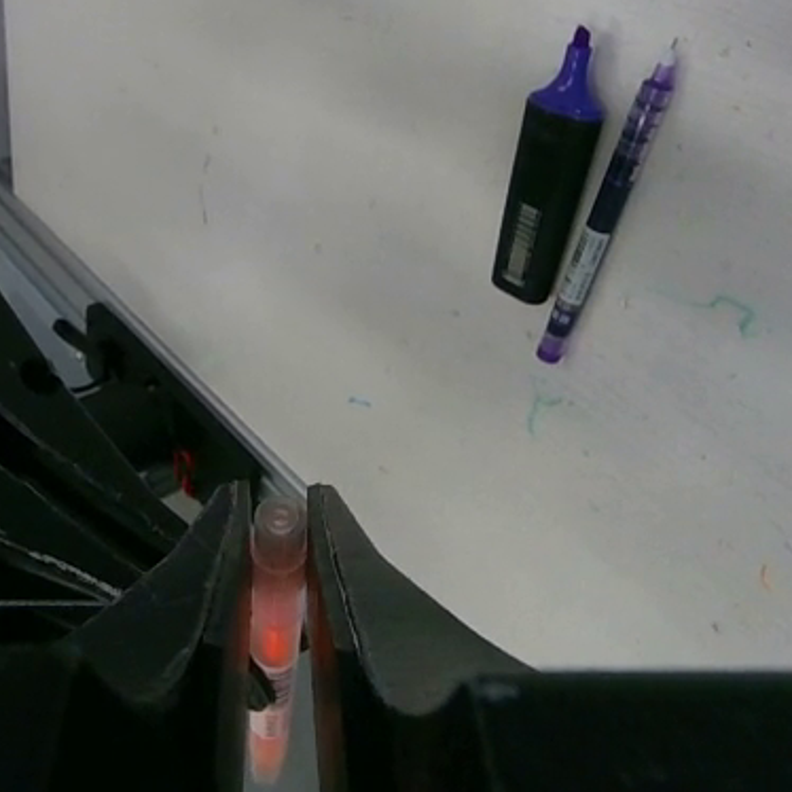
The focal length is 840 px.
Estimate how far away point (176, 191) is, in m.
0.492
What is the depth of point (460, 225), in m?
0.333
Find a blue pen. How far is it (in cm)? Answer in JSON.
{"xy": [655, 98], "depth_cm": 25.1}
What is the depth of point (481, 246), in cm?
32.8
